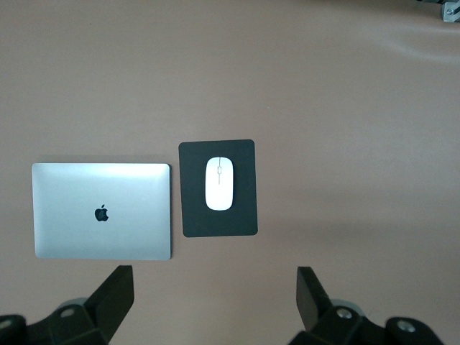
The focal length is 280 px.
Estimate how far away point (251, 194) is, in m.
0.606
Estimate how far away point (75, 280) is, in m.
0.622
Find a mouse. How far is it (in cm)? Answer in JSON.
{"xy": [219, 167], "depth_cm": 58.7}
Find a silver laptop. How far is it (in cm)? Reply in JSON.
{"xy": [98, 210], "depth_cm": 60.4}
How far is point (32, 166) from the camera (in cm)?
60.4
